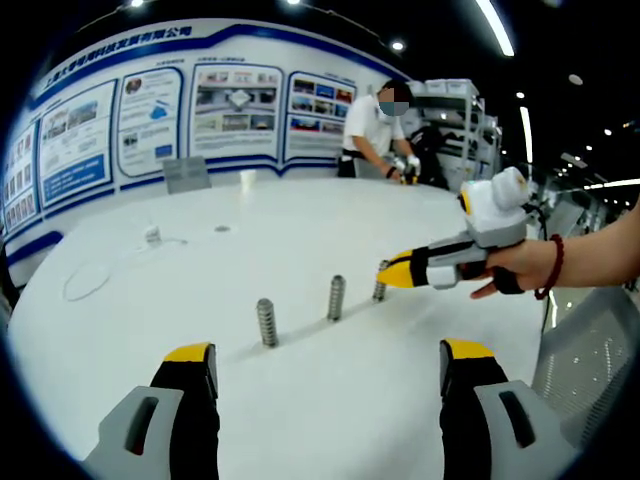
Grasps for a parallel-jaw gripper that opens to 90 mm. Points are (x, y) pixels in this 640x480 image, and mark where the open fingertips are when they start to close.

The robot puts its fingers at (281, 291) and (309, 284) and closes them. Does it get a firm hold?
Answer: No

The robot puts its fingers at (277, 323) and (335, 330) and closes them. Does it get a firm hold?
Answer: No

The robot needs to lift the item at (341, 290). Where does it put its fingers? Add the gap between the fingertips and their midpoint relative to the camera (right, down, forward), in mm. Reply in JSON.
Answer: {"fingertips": [[322, 305], [350, 297]], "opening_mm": 36, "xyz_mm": [14, 63, 229]}

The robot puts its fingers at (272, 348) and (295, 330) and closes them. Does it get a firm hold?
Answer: No

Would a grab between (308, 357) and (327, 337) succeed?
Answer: No

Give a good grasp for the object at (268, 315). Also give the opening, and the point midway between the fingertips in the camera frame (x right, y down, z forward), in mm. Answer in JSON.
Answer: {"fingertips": [[248, 328], [286, 324]], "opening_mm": 37, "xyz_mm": [-54, 78, 187]}

